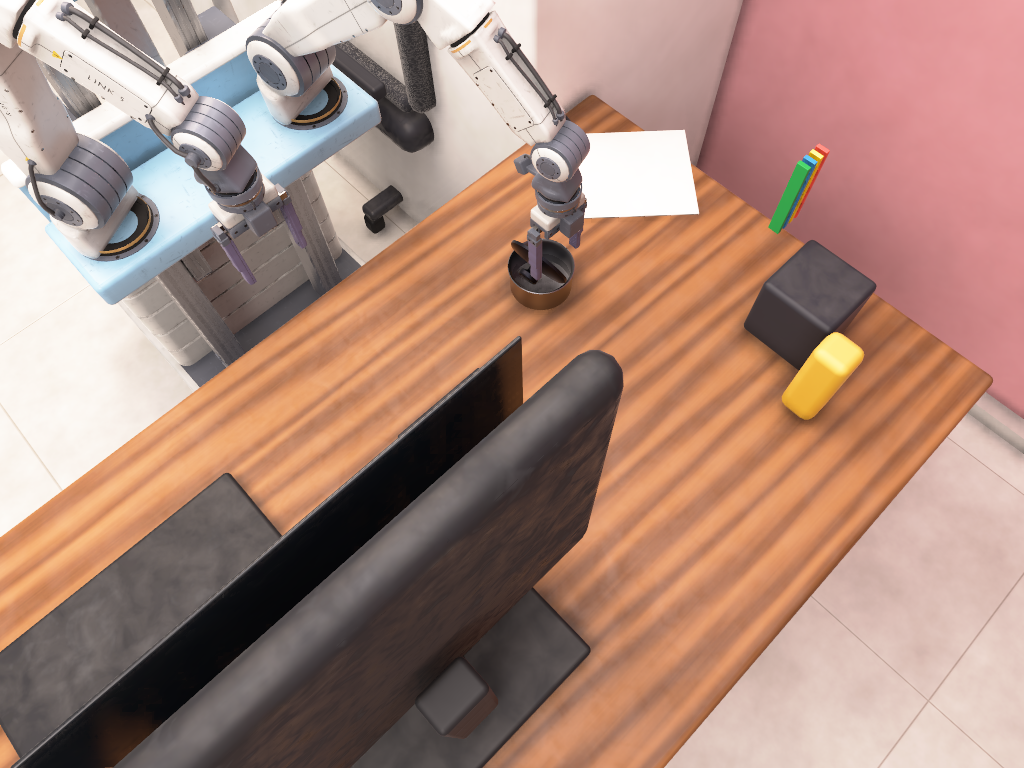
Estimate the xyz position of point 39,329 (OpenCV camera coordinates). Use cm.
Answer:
(-139.9, -16.1, 222.3)

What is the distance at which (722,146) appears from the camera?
7.048 ft

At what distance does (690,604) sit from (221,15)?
121.9 centimetres

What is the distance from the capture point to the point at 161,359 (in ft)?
7.116

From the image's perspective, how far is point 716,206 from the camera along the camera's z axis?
141.6 cm

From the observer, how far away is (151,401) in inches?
83.10

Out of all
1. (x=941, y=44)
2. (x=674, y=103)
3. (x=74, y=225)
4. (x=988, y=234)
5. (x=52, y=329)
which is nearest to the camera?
(x=74, y=225)

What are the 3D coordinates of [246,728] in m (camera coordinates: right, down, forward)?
(-0.181, 0.234, 0.511)

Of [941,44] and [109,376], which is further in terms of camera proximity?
[109,376]

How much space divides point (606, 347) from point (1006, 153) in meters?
0.986

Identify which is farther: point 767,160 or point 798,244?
point 767,160

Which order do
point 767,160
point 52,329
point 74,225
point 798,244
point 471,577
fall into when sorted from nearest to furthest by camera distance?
1. point 471,577
2. point 74,225
3. point 798,244
4. point 767,160
5. point 52,329

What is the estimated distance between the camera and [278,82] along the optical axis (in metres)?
1.158

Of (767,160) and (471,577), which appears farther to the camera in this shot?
(767,160)

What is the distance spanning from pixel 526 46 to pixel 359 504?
0.985 metres

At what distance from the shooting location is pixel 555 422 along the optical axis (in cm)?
59.4

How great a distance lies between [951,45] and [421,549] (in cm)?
154.5

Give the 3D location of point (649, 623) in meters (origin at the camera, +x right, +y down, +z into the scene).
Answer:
(0.200, 0.348, 1.089)

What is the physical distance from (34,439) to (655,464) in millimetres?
1774

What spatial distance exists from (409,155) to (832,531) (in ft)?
4.794

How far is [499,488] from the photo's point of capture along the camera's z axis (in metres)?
0.578

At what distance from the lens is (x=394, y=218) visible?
2373mm

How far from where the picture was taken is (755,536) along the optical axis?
1.141 metres
